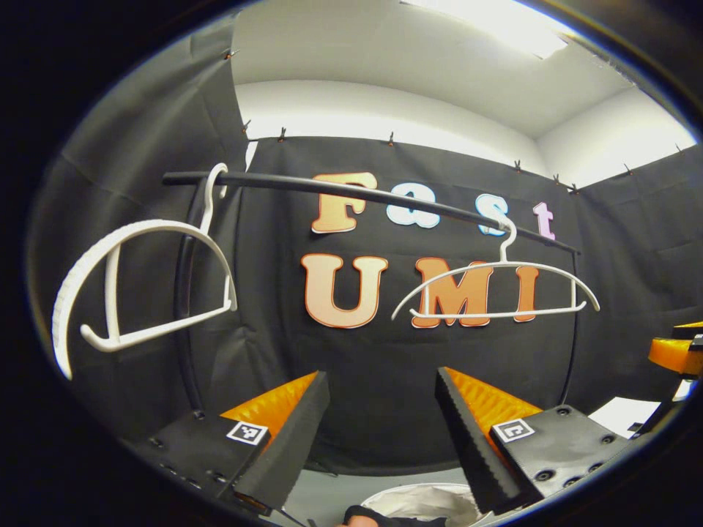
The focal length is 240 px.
Prompt: Does point column 398, row 157 or point column 428, row 439 sit farther from the camera? Return JSON.
Response: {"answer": "point column 398, row 157"}

Prompt: Which one is more in the foreground, point column 252, row 314 or point column 497, row 121? Return JSON.
Response: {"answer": "point column 252, row 314"}

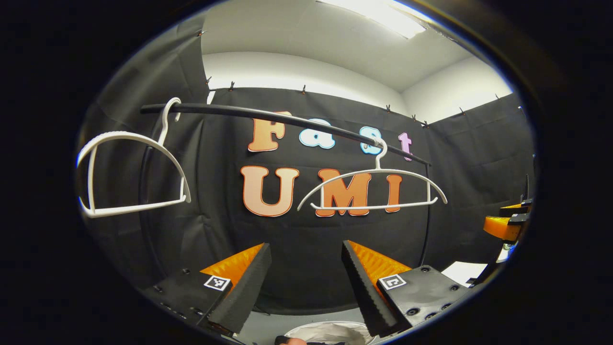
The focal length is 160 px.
Prompt: Does point column 383, row 270 or point column 402, row 255 sit farther from the camera? Return JSON.
Response: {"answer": "point column 402, row 255"}

Prompt: Which one is more in the foreground, point column 372, row 124 or point column 230, row 178? Return JSON.
Response: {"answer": "point column 230, row 178"}

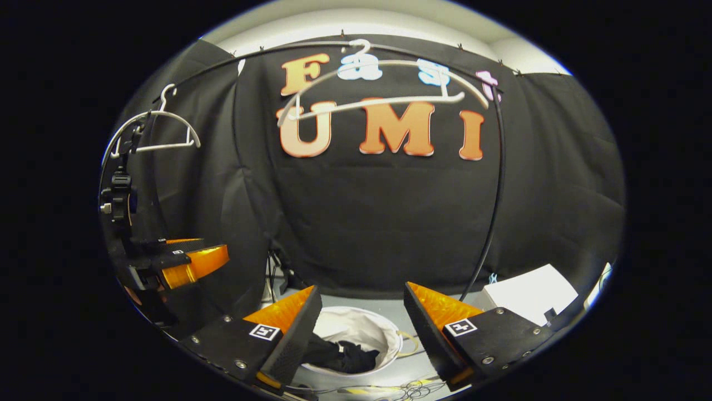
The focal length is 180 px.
Prompt: Does point column 222, row 278 or point column 486, row 195 sit farther from the camera? Return JSON.
Response: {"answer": "point column 486, row 195"}

